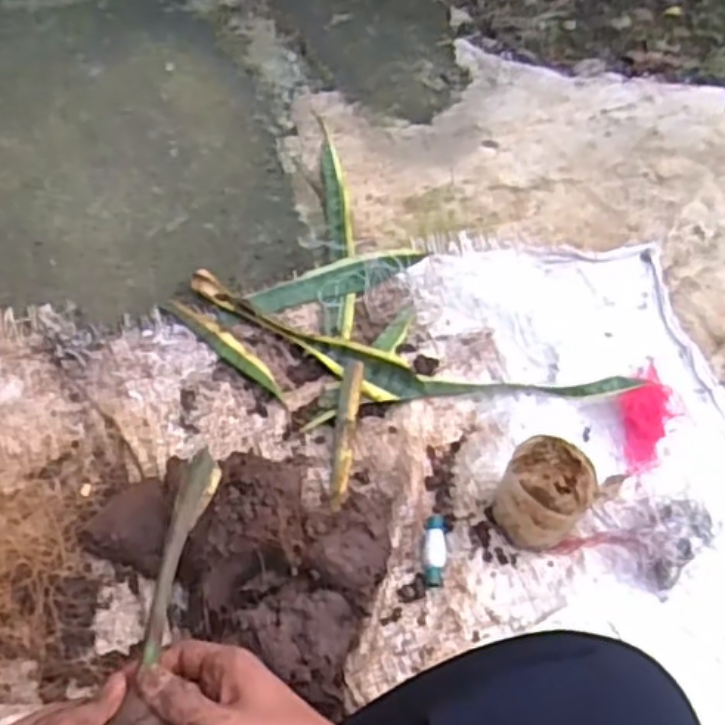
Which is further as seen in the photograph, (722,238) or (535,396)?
(722,238)

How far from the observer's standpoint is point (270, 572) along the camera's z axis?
0.632 metres

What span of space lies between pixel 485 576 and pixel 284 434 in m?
0.214

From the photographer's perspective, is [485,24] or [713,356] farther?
[485,24]

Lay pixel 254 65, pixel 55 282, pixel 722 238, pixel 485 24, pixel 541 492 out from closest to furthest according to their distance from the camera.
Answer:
1. pixel 541 492
2. pixel 55 282
3. pixel 722 238
4. pixel 254 65
5. pixel 485 24

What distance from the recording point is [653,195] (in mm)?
929

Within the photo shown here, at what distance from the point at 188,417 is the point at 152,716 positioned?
0.351 m

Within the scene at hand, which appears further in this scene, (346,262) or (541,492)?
(346,262)

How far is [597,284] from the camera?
86.8 cm

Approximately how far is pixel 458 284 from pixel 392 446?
0.192m

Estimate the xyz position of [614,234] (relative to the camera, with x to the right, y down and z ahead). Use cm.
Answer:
(26.0, -13.2, 90.2)

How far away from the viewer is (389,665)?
0.665m

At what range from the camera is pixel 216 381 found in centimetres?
78.0

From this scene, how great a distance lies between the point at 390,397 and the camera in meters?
0.775

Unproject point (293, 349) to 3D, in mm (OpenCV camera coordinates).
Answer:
(-66, -13, 806)

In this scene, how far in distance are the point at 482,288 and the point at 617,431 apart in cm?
18.9

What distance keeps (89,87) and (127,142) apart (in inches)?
4.09

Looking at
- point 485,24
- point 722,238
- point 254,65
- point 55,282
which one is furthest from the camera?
point 485,24

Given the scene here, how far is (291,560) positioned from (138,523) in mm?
134

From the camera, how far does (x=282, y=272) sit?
33.71 inches

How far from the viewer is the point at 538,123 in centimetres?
98.8

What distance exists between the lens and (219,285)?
2.666 feet

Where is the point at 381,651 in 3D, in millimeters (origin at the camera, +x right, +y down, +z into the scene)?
(15, 229, 668)
